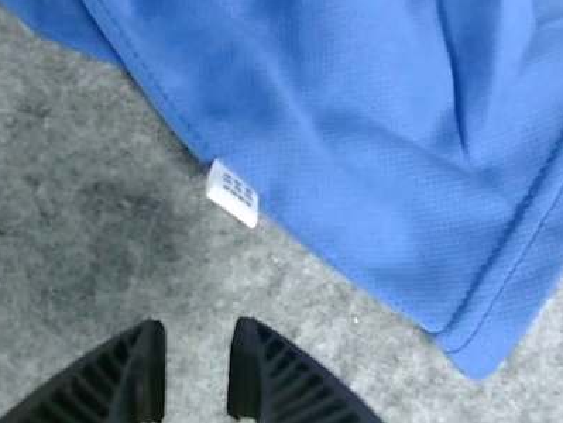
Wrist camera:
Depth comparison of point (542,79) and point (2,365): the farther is point (542,79).
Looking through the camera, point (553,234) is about 18 cm away.
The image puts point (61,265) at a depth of 16 cm.
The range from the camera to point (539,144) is 19 cm.
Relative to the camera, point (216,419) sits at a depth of 16 cm.
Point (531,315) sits 18 cm from the camera.
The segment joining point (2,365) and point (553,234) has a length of 15 cm.
